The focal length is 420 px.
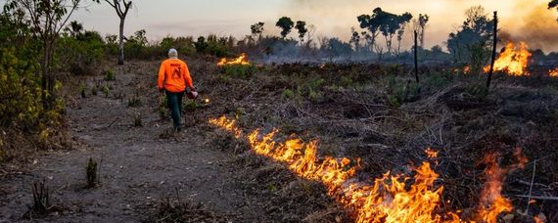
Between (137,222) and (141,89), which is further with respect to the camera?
(141,89)

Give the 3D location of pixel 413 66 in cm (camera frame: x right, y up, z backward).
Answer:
(824, 278, -2544)

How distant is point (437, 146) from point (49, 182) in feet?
17.7

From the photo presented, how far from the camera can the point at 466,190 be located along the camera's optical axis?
478 centimetres

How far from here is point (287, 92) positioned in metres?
12.5

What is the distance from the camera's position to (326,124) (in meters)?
8.90

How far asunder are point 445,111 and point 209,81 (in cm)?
939

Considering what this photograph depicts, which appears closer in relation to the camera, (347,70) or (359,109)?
(359,109)

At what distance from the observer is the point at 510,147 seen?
6.22 meters

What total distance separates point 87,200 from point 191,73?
1356 cm

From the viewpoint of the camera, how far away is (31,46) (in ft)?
30.0

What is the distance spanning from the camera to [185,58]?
2688 centimetres

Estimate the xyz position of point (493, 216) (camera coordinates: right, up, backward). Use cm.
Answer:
(194, -95, -368)

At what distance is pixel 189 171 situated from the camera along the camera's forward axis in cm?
700

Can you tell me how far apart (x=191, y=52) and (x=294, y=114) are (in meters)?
20.9

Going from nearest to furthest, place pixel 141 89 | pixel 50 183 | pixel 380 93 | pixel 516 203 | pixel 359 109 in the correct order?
pixel 516 203, pixel 50 183, pixel 359 109, pixel 380 93, pixel 141 89

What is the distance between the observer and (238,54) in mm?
33814

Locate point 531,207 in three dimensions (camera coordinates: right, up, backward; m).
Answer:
(2.78, -1.06, -4.46)

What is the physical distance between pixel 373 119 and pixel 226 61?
18.3 meters

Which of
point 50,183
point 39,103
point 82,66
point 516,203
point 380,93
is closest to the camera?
point 516,203

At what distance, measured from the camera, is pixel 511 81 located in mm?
16714

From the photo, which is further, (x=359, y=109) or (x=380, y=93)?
(x=380, y=93)

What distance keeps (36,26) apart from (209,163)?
501 cm
